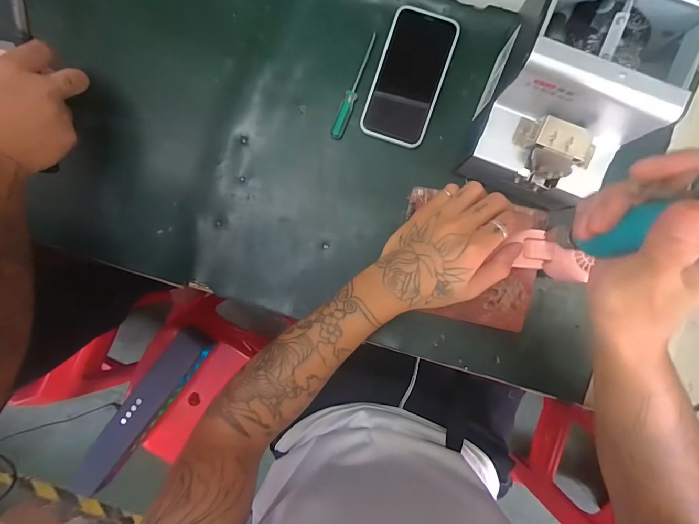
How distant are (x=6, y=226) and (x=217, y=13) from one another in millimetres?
315

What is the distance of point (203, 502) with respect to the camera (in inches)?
12.24

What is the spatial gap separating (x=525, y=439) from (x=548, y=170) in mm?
1212

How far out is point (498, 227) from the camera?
0.323 m

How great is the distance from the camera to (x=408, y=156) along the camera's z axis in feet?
1.383

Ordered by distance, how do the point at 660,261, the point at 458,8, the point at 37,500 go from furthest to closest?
the point at 37,500, the point at 458,8, the point at 660,261

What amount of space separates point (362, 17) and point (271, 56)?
0.113 meters

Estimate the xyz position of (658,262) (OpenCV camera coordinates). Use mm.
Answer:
(160, 0, 189)

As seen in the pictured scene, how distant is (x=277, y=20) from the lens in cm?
41.6

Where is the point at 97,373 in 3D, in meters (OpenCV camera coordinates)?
(-0.538, 0.238, 0.780)

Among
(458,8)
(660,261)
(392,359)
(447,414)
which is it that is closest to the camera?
(660,261)

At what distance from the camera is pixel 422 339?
43.4 cm

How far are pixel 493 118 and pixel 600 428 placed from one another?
0.299 meters

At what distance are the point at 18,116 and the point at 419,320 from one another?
0.451 m

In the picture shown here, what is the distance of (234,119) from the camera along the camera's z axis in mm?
436

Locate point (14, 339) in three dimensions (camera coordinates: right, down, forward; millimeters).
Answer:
(-291, 67, 317)

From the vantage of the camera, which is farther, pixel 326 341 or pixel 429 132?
pixel 429 132

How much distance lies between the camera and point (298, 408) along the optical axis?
0.391 metres

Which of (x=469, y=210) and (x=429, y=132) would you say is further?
(x=429, y=132)

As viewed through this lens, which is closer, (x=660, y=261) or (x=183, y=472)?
(x=660, y=261)

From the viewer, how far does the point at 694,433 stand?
0.282m

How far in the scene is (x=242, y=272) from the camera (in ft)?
1.443

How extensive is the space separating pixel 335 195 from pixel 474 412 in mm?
380
